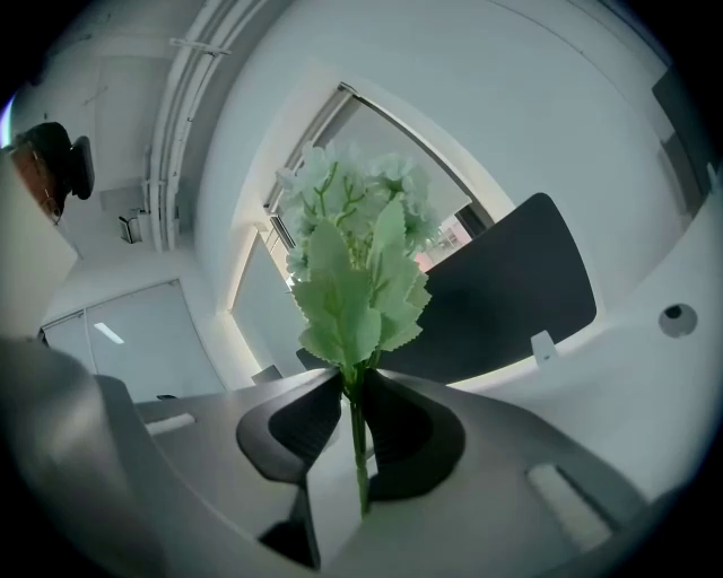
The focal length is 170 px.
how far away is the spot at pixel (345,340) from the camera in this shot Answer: From where the picture was taken, the spot at pixel (345,340) is about 9 centimeters away.
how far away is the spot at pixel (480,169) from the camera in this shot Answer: From where the picture was taken, the spot at pixel (480,169) is about 25 centimeters away.
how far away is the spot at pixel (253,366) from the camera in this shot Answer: From where the picture was taken, the spot at pixel (253,366) is about 155 centimeters away.
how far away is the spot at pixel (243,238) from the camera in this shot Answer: From where the picture was taken, the spot at pixel (243,238) is about 94 centimeters away.
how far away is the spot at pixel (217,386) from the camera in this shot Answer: From where the picture was taken, the spot at pixel (217,386) is about 124 centimeters away.
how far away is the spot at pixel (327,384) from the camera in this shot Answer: From where the picture was taken, the spot at pixel (327,384) is about 8 centimeters away.
